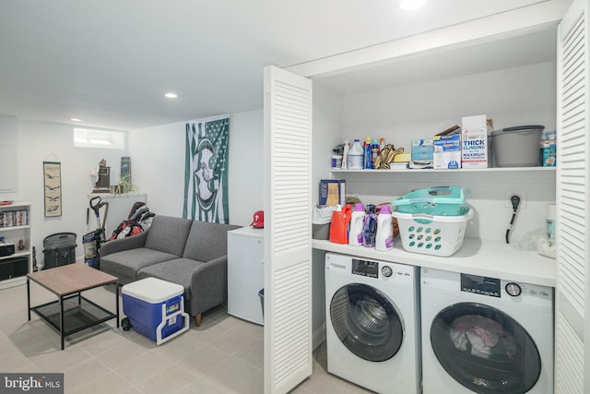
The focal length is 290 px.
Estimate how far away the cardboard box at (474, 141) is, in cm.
194.0
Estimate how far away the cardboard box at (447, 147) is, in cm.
203.5
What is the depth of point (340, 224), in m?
2.170
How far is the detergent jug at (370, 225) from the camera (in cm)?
206.6
